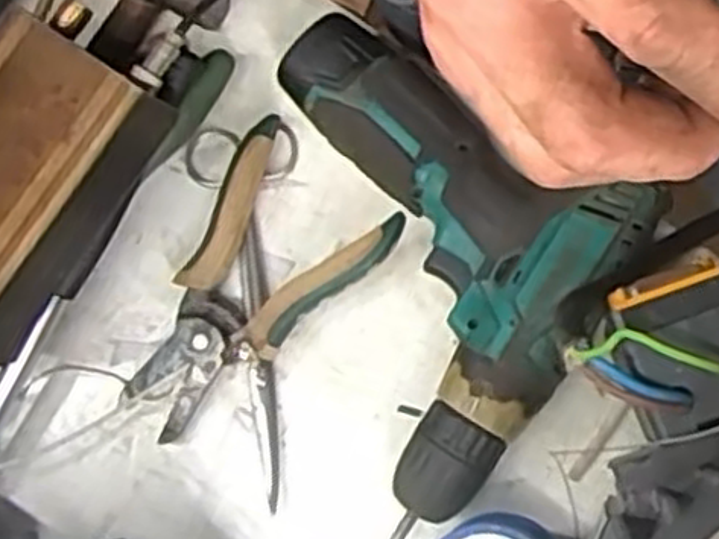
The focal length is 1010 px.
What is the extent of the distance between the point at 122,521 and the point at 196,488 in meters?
0.039

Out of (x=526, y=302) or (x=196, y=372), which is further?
(x=196, y=372)

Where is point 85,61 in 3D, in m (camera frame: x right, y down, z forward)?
(-0.121, -0.094, 0.480)

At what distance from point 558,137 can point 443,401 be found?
0.256 metres

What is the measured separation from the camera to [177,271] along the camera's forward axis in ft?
1.770

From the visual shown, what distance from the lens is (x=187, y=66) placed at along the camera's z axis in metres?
0.514

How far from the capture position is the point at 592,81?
0.718ft

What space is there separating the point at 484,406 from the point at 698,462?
13.4 cm

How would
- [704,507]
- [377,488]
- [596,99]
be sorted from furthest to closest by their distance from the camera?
[377,488]
[704,507]
[596,99]

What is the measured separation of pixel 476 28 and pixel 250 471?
33.7cm

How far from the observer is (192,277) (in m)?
0.517

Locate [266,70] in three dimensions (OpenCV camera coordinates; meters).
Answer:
(-0.048, -0.106, 0.546)

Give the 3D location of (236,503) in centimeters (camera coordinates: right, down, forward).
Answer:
(-5.7, 11.3, 51.3)

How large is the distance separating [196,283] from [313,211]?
0.220 feet

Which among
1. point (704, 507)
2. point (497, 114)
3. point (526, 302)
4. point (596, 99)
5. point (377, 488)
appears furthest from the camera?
point (377, 488)

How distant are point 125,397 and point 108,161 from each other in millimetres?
120

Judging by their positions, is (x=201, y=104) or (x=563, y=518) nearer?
(x=563, y=518)

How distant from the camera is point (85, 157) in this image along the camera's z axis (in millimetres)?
476

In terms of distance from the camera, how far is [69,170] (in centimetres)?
47.6

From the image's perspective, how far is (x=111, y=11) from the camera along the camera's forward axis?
0.569m

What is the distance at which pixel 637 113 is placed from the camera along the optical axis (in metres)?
0.221

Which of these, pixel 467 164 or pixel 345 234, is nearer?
pixel 467 164

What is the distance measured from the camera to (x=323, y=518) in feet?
1.654
